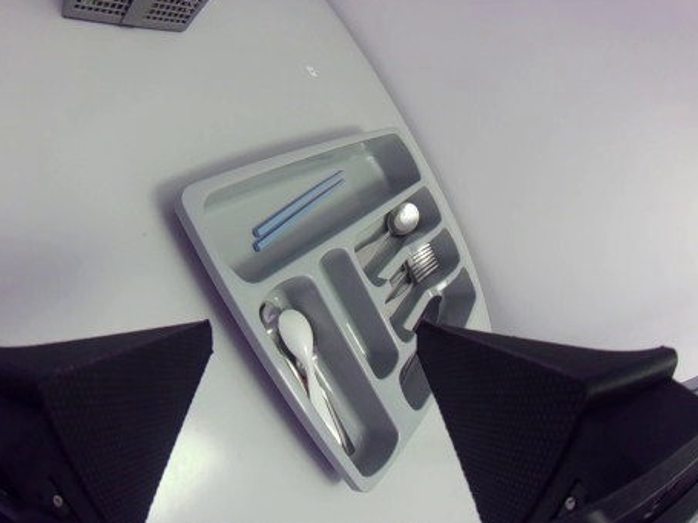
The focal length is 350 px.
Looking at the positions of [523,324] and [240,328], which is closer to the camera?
[240,328]

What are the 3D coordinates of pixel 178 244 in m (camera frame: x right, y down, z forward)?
(-0.122, -0.011, 0.231)

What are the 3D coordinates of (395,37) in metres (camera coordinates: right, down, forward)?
(0.107, -0.468, 0.623)

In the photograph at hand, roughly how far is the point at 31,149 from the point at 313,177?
0.282 m

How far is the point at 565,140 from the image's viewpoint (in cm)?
55.4

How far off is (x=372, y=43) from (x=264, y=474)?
30.41 inches

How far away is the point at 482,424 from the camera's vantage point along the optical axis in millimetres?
68

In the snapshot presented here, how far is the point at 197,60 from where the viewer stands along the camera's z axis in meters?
0.292

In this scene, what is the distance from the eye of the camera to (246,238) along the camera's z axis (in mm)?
280

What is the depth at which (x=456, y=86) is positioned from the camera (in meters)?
0.616

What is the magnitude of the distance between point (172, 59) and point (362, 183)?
283mm

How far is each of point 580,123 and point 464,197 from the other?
300mm

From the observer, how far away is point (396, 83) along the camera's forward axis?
26.32 inches

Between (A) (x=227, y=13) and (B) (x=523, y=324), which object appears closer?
(A) (x=227, y=13)

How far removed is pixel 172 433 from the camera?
7.4 cm

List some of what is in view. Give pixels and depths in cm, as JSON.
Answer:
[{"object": "fork", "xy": [418, 266], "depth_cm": 47.5}, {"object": "metal spoon", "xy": [398, 224], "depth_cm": 46.6}, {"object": "tray", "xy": [356, 302], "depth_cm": 32.2}, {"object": "white spoon", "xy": [301, 350], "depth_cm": 27.2}]

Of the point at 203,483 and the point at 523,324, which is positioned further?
the point at 523,324

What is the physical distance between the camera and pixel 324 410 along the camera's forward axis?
11.04 inches
